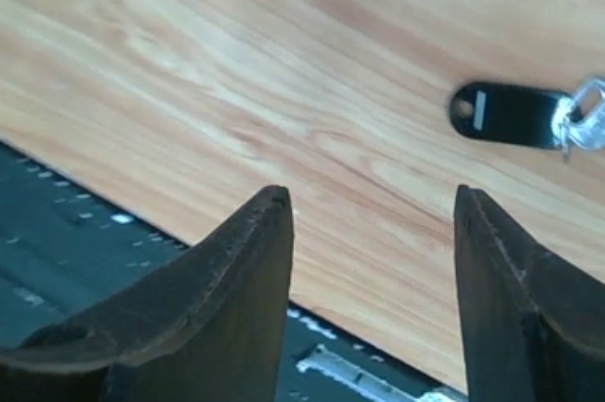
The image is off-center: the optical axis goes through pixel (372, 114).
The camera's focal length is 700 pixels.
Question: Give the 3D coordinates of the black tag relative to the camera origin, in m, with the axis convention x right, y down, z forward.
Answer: (0.048, -0.001, 0.258)

